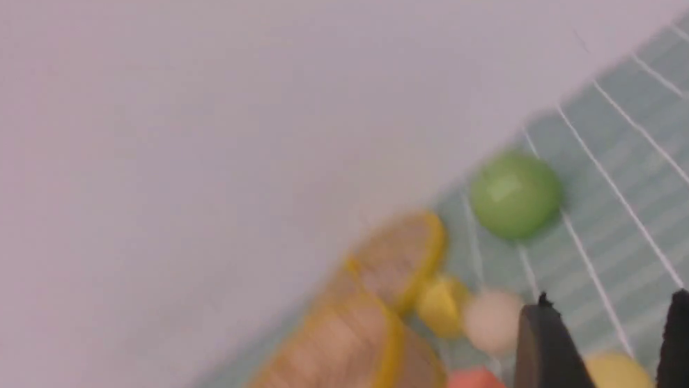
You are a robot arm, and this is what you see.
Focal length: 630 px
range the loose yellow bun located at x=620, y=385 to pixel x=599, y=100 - 38.1 centimeters
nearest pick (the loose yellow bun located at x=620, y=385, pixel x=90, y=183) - the loose yellow bun located at x=620, y=385
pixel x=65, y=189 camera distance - 67.9 centimeters
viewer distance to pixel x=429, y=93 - 63.3 centimeters
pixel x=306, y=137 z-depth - 65.2 centimeters
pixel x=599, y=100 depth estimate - 62.2 centimeters
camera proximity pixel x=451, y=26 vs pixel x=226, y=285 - pixel x=451, y=26
